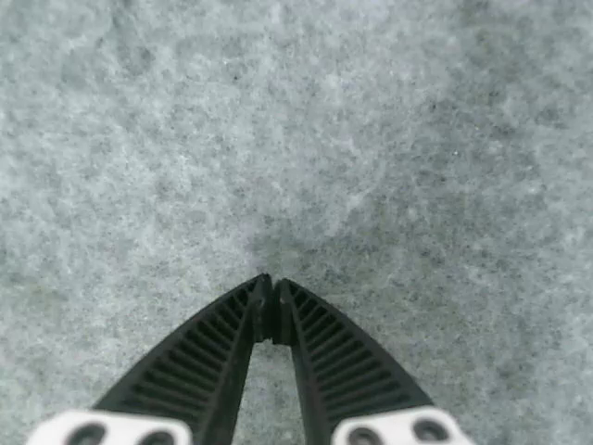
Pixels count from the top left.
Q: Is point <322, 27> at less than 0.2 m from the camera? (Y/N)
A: Y
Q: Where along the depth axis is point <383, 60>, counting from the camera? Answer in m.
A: 0.131 m
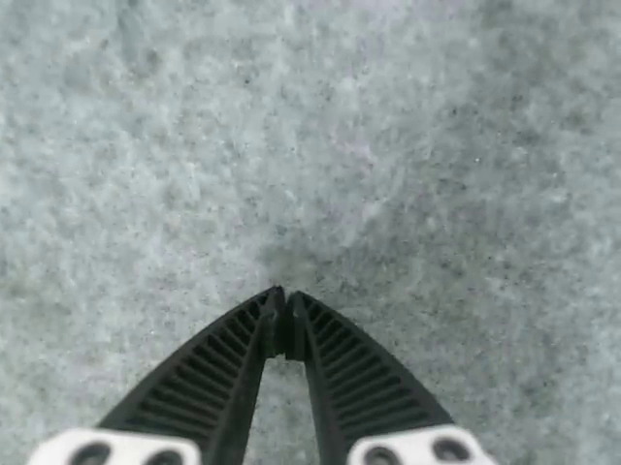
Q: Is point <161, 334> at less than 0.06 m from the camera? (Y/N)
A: N
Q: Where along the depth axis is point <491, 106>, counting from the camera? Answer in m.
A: 0.129 m
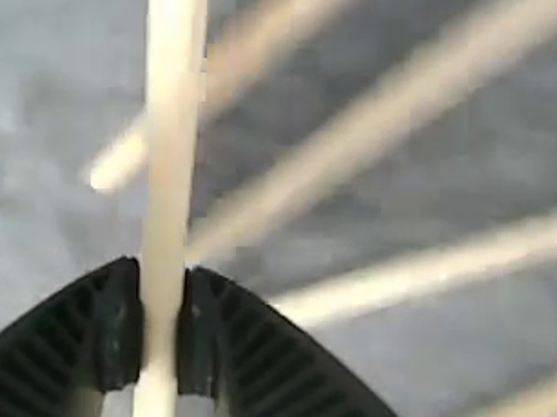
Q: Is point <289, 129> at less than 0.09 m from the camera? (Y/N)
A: N
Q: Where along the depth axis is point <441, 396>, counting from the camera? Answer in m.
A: 0.151 m
